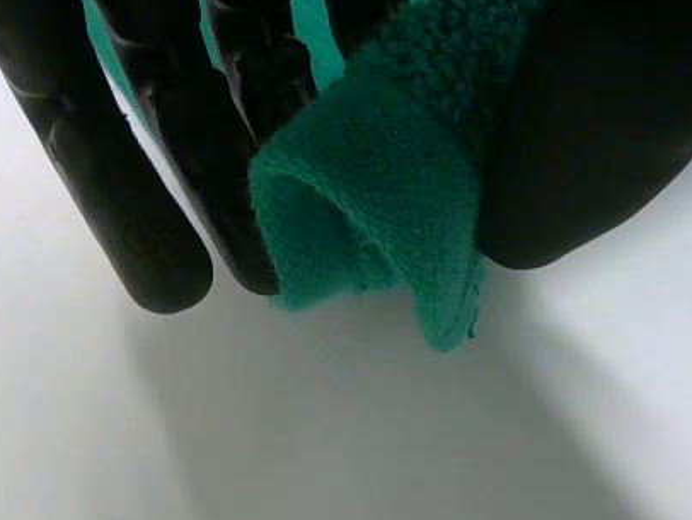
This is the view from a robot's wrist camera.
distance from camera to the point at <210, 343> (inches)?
Approximately 7.5 in
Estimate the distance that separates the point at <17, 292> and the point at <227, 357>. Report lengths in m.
Approximately 0.087 m
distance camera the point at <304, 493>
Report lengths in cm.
Approximately 16.2 cm
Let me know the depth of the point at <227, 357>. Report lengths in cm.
Approximately 18.6 cm
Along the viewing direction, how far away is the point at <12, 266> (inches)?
Approximately 9.1 in
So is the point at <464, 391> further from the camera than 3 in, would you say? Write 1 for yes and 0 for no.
1
